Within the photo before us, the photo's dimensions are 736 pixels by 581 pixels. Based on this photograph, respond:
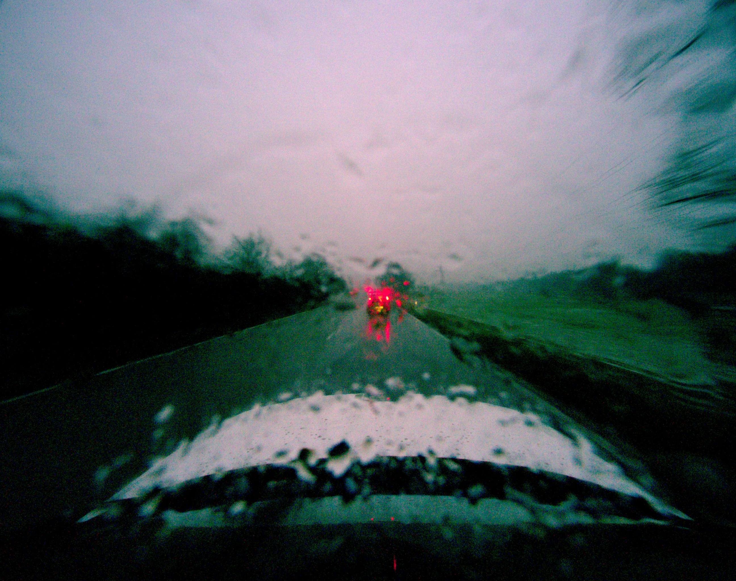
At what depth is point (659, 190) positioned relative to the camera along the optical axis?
20.0 feet

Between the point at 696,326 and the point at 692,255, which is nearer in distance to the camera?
the point at 696,326

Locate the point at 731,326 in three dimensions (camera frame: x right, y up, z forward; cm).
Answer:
(624, -64, 479)

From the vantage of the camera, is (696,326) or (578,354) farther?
(578,354)

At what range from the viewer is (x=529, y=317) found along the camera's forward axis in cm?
4038

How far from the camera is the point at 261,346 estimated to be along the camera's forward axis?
774cm

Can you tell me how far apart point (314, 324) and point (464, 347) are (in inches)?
305

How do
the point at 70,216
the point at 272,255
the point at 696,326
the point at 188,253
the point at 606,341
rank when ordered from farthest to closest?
the point at 272,255, the point at 606,341, the point at 188,253, the point at 70,216, the point at 696,326

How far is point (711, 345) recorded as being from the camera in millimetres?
5046

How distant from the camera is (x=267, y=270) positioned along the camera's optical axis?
28.4 m

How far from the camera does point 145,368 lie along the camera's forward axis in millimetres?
5932

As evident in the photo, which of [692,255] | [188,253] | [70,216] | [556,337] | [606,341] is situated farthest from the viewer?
[556,337]

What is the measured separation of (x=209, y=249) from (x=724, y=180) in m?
21.9

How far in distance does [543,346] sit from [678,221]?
1619 centimetres

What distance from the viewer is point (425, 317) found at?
50.9 feet

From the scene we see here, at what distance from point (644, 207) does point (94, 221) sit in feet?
63.7

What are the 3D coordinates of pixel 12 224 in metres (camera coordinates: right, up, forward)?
(-11.13, 1.95, 8.50)

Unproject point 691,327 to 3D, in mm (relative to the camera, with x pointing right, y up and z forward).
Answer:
(6100, -729, 5269)

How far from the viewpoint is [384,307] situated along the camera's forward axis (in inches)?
693

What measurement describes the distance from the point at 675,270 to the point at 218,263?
22750 millimetres

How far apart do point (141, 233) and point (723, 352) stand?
19273 mm

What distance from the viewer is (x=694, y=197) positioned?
5564 mm

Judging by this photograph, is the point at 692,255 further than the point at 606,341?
No
